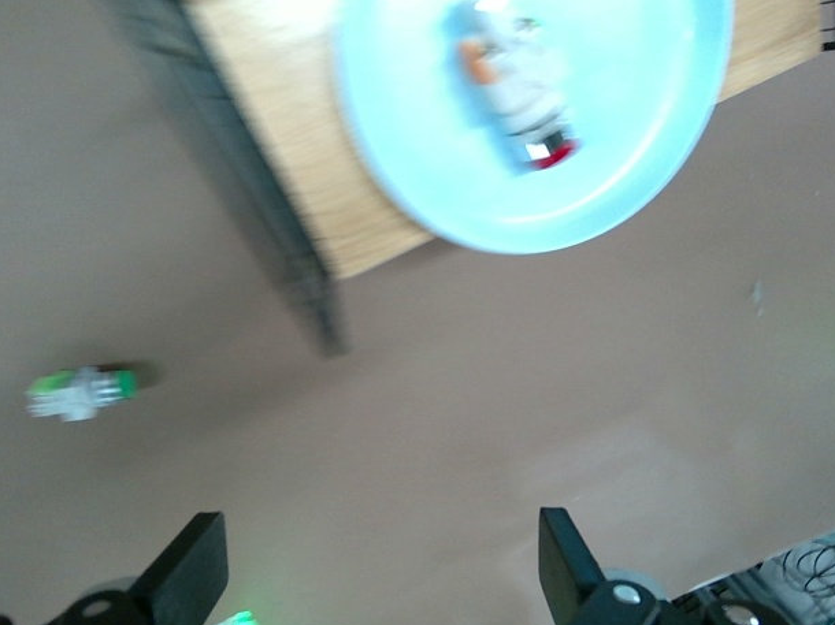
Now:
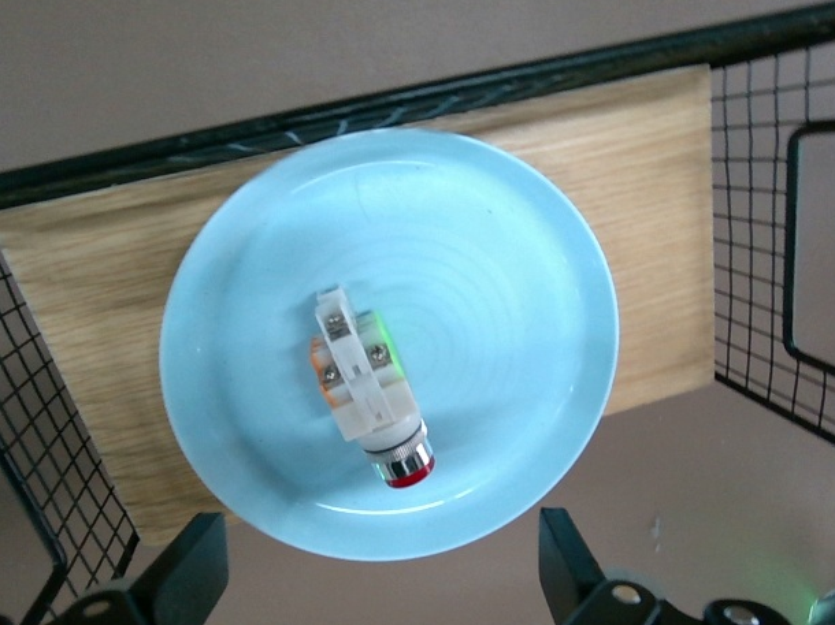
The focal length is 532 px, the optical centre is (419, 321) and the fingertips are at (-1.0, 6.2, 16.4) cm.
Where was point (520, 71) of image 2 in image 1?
out of view
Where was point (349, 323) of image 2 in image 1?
[500, 0]
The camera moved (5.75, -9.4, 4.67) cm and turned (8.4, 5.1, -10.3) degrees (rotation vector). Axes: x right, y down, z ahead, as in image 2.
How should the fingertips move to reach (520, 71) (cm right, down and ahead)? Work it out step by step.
Match in image 1: out of view, so can't triangulate
Depth ≈ 15.7 cm
Right of the camera = (x − centre x) × depth / focal length = (520 − 419) × 15.7 / 532 = 3.0 cm
Down from the camera = (y − centre y) × depth / focal length = (71 − 321) × 15.7 / 532 = -7.4 cm
Offset = (right, down, depth) − fingertips = (3.0, -7.4, 15.7) − (-1.0, 6.2, 16.4) = (4.0, -13.6, -0.7) cm
Would closing now pinch that exact spot? no
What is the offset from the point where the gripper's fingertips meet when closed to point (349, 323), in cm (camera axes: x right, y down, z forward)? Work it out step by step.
Match in image 1: (500, 0)
Lens distortion: small
With the camera's turn undone = (500, 0) rotated by (-8.4, -5.1, 10.3) degrees = (493, 115)
Parallax in y = 115 − 323 = -208 px
Pixels from centre = 115 − 321 = -206 px
Depth = (focal length × move down − pixels from centre × move ahead) / parallax = (532 × (-9.4) − (-206) × 4.67) / (-208) = (-5000.8 − (-962.02)) / (-208) = -4038.78 / (-208) = 19.4 cm
Right of the camera = (x − centre x) × depth / focal length = (349 − 419) × 19.4 / 532 = -2.6 cm
Down from the camera = (y − centre y) × depth / focal length = (323 − 321) × 19.4 / 532 = 0.1 cm
Offset = (right, down, depth) − fingertips = (-2.6, 0.1, 19.4) − (-1.0, 6.2, 16.4) = (-1.6, -6.1, 3.0) cm
Would closing now pinch that exact spot? no
